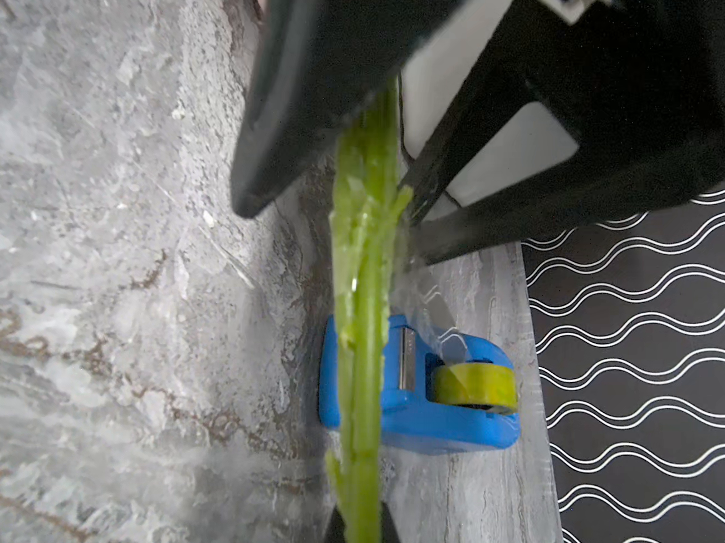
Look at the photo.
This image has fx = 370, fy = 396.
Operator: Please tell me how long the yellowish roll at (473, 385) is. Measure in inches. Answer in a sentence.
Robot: The object referred to as the yellowish roll at (473, 385) is roughly 1.7 in long.
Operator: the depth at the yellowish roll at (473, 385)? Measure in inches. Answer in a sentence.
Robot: The camera sees the yellowish roll at (473, 385) at a depth of 7.1 in.
